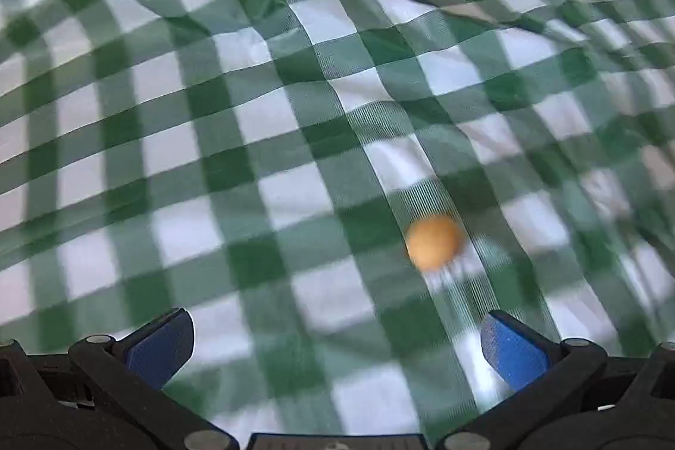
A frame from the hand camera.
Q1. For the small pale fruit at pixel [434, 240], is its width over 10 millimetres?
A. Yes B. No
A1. A

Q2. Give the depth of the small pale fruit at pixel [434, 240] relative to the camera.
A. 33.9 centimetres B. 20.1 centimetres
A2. B

